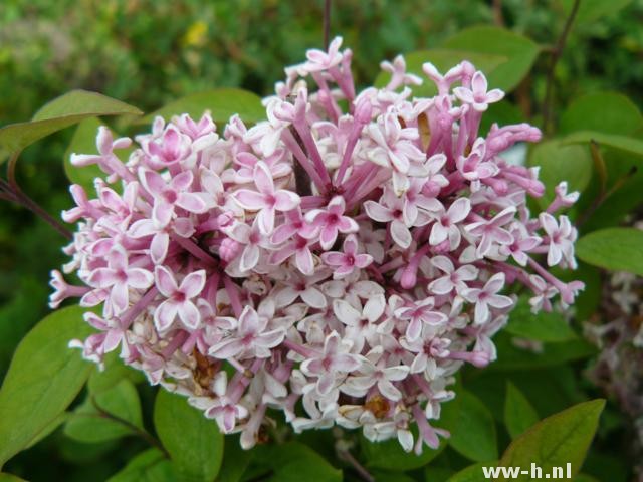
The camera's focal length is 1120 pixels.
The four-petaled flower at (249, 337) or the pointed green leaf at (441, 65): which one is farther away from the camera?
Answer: The pointed green leaf
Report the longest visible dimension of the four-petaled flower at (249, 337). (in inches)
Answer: 0.5 inches
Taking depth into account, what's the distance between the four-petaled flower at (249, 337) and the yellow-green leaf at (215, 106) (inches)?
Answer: 2.4 inches
